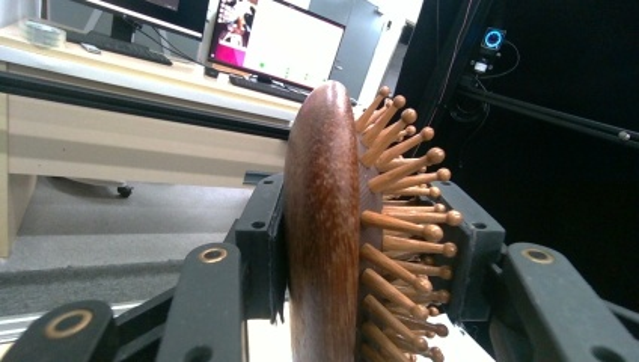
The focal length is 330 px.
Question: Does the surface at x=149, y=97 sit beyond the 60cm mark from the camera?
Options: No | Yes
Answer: Yes

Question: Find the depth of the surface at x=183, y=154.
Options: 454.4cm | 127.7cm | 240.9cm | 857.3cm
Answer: 127.7cm

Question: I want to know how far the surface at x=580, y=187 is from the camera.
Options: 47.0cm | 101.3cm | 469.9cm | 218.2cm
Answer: 101.3cm

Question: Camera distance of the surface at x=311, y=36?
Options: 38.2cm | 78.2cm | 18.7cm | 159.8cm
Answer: 159.8cm

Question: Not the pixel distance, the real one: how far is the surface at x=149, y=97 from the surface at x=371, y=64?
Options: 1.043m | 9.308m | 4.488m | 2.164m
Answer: 4.488m

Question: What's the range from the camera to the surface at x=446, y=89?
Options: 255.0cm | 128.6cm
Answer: 128.6cm

